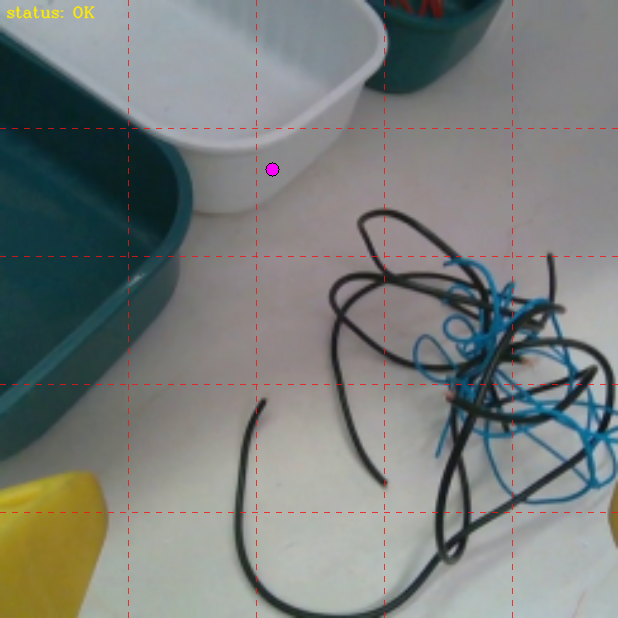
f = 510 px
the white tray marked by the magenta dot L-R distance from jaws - left: 1.6 inches
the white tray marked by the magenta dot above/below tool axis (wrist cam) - up: 1.0 inches
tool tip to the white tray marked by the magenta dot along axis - 7.3 inches
